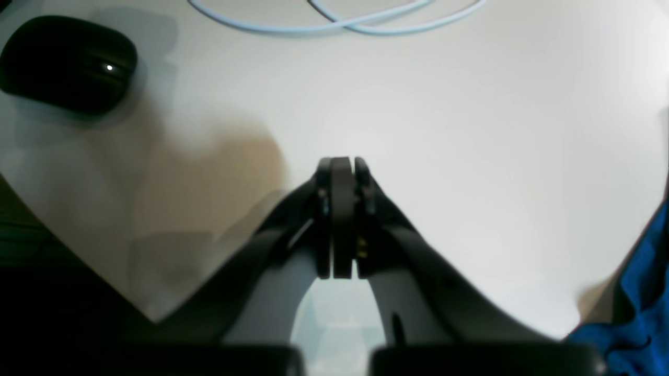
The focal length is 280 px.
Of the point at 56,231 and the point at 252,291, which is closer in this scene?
the point at 252,291

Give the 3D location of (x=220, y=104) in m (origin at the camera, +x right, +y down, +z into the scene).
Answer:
(-0.082, -0.060, 0.196)

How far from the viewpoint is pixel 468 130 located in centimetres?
17.8

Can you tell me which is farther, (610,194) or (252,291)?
(610,194)

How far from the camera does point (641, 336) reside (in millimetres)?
149

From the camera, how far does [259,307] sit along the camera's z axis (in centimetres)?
6.4

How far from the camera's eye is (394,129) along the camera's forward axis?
182mm

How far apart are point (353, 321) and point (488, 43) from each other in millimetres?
199

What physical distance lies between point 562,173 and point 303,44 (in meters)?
0.187

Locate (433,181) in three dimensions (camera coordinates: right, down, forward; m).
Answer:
(0.056, -0.006, 0.172)

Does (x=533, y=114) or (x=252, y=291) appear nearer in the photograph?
(x=252, y=291)

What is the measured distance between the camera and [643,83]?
17.5 centimetres

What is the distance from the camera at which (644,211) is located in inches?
6.25

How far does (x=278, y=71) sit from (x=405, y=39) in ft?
0.298

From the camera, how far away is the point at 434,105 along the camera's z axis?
7.22 inches

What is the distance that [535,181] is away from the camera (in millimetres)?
168

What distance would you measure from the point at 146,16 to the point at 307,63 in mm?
133

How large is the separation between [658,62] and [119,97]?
355 millimetres

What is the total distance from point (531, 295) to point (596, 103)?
126mm

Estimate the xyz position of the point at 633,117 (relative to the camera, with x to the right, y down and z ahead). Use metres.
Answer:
(0.180, -0.045, 0.171)

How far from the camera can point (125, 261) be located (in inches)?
6.92
